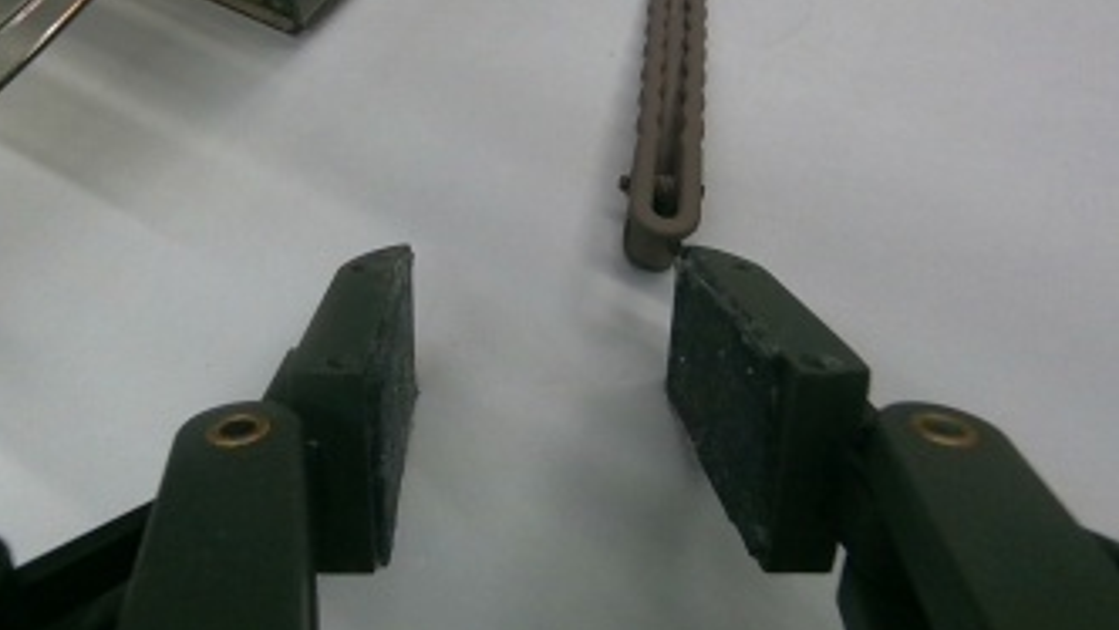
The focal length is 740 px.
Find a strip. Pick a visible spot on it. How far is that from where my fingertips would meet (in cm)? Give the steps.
Where the fingertips would meet: pixel (545, 315), depth ≈ 11.2 cm
Strip: pixel (669, 106), depth ≈ 12.5 cm
Ahead = object depth - fingertip depth = 12.5 - 11.2 = 1.3 cm
Right of the fingertips ≈ 2.2 cm
Down from the fingertips ≈ -3.5 cm
Straight-line distance = √(ahead² + right² + down²) = √(1.3² + 2.2² + (-3.5)²) = 4.3 cm
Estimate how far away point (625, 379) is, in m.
0.108
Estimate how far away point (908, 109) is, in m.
0.136
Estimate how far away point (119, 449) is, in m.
0.103
